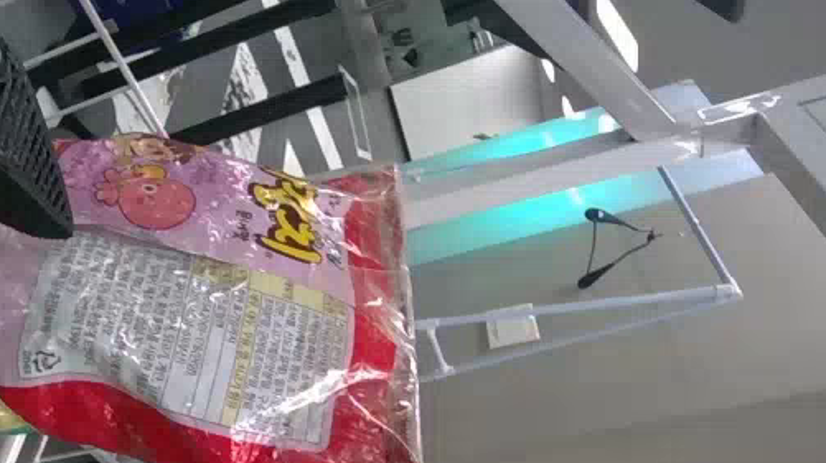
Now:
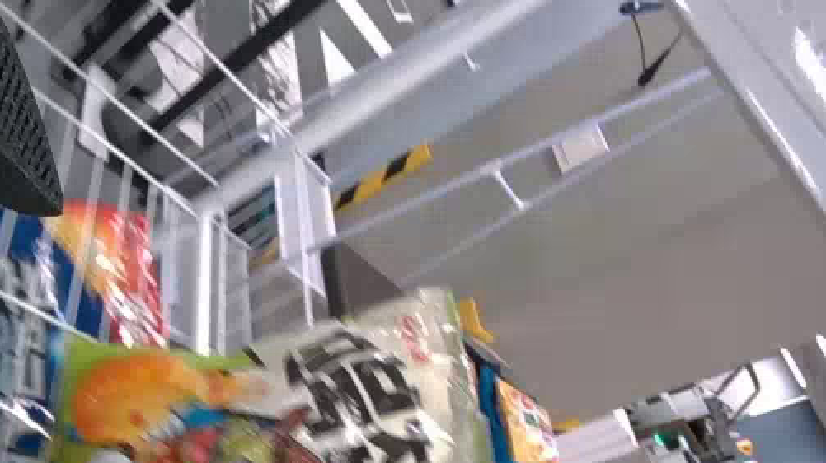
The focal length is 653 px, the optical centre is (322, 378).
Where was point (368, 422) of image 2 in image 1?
out of view
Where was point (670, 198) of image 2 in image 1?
[589, 406]
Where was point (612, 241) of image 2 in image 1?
[525, 432]
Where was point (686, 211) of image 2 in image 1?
[602, 424]
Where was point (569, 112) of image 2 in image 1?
[508, 292]
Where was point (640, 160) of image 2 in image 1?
[567, 360]
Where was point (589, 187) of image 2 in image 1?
[513, 370]
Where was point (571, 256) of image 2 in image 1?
[481, 435]
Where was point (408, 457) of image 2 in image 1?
out of view
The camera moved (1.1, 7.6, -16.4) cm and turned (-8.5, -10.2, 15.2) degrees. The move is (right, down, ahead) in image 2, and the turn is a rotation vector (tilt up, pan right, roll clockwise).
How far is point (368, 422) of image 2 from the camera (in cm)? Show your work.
Same point in image 1: out of view, so can't triangulate
Depth by eye ≈ 29.4 cm
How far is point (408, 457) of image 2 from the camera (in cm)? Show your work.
Same point in image 1: out of view, so can't triangulate
Depth by eye ≈ 28.8 cm
